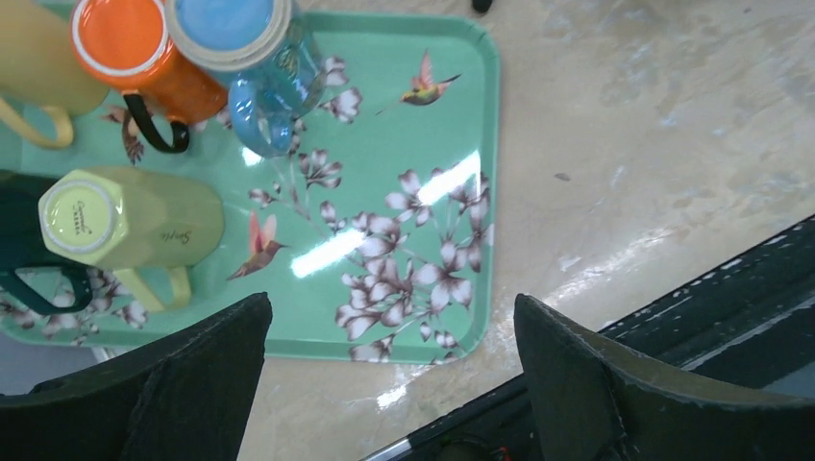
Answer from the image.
(1) If the gripper shifted slightly left, as seen from its camera, would its distance to the dark green mug at pixel (24, 252) become smaller or larger?
Solution: smaller
(2) Sweeping left in the camera image, does the gripper travel toward or away from the yellow mug at pixel (128, 218)?
Solution: toward
(3) Is the left half of the image free of the dark green mug at pixel (24, 252)?
Solution: no
